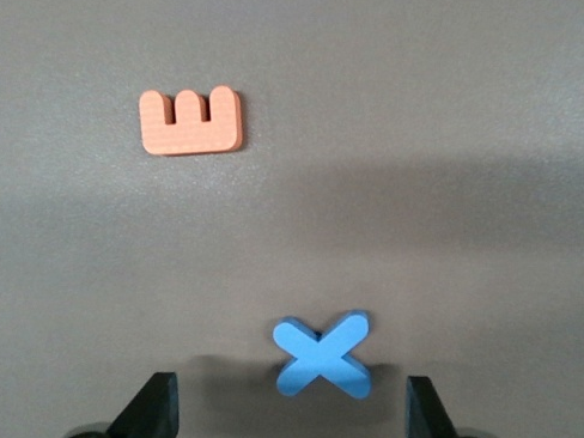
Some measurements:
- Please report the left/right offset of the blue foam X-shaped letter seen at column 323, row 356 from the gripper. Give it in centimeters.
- 1.1 cm right
